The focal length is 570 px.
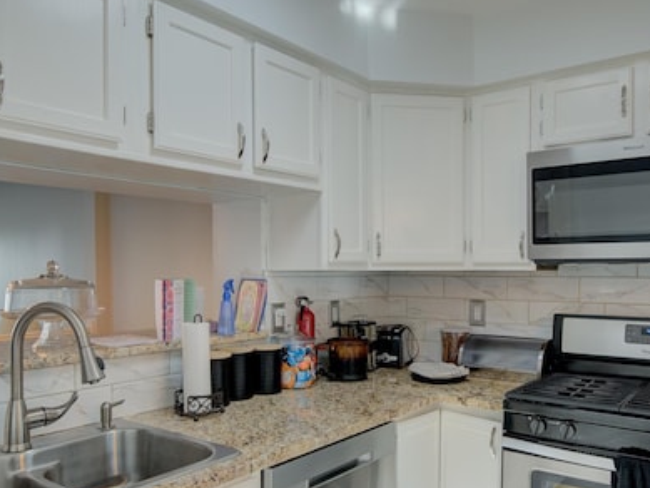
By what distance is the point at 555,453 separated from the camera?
6.01ft

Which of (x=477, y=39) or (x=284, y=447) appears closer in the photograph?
(x=284, y=447)

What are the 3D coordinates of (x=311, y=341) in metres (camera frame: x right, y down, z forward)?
(-0.05, 0.41, 2.38)

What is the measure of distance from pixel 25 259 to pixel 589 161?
90.9 inches

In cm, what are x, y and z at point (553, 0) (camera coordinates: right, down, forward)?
(92, -97, 232)

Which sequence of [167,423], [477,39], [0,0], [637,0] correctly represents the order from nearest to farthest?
[0,0], [167,423], [637,0], [477,39]

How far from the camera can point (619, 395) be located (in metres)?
1.95

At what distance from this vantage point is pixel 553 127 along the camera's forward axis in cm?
230

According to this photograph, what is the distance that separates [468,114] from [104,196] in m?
1.72

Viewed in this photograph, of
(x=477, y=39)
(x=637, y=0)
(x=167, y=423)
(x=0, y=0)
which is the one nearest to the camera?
(x=0, y=0)

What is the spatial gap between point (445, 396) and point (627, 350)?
82 cm

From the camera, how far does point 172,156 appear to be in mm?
1776

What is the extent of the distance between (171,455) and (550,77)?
1.99 metres

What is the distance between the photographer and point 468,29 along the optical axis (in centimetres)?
253

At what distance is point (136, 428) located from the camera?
1734 mm

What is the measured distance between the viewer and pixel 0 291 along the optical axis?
2.27 meters

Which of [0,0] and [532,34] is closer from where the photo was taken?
[0,0]

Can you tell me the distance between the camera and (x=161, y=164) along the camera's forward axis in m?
1.75

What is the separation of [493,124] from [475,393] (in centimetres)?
115

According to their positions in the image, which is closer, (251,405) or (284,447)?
(284,447)

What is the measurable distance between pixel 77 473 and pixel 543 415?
147cm

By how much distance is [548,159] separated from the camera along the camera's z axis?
2214 mm

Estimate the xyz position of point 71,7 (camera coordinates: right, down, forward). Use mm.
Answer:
(-636, -591, 1558)
